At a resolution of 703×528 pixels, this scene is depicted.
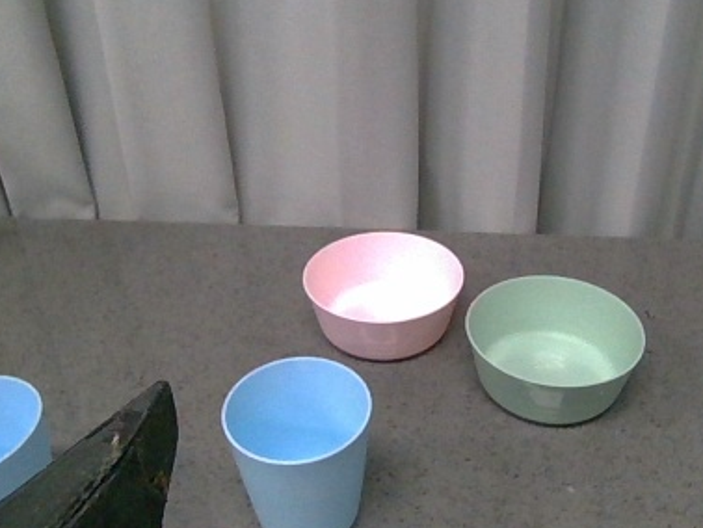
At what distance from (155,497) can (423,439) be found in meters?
0.40

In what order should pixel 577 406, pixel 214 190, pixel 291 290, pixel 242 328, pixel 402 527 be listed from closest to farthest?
pixel 402 527 < pixel 577 406 < pixel 242 328 < pixel 291 290 < pixel 214 190

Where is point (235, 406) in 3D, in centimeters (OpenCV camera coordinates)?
(-6.0, 7.4, 39.7)

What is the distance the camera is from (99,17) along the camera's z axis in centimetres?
59.9

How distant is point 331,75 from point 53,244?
304 millimetres

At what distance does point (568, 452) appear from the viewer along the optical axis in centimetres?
46.0

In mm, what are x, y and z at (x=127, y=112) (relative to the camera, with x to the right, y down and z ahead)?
(-194, -132, 654)

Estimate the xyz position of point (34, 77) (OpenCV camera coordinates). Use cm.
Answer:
(-27.1, -16.1, 64.8)

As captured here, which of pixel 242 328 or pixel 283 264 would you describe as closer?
pixel 242 328

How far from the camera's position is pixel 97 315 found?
1.992ft

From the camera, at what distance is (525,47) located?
1.959 feet

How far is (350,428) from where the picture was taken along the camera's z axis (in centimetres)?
42.5

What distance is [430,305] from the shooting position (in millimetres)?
583

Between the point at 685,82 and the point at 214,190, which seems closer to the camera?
the point at 685,82

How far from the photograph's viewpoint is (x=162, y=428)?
0.317ft

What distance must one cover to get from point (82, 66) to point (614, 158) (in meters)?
0.49

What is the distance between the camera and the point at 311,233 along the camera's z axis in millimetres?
705

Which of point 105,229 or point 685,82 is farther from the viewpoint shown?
point 105,229

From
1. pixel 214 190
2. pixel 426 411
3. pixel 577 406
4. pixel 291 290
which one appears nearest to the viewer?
pixel 577 406

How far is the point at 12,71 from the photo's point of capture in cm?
63.9

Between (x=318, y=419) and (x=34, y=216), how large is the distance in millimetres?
450

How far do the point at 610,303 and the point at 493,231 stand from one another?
20.5cm

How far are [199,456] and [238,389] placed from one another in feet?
0.32
